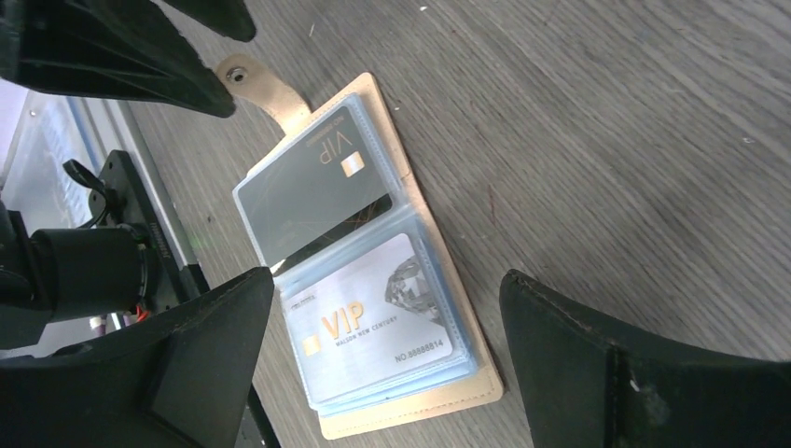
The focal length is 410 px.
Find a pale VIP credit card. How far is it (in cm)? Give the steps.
Pixel: (364, 321)
Edge pixels: (341, 268), (384, 379)
Apparent size = sqrt((384 - 341)^2 + (379 - 268)^2) = 119 px
Actual size ≈ 5.4 cm
Depth = focal length * actual size / apparent size = 410 * 5.4 / 119 = 18.6 cm
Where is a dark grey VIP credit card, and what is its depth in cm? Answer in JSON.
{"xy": [317, 195], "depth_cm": 19.9}
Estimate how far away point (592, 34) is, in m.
0.143
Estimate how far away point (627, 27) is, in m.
0.137
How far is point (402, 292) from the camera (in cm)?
17.4
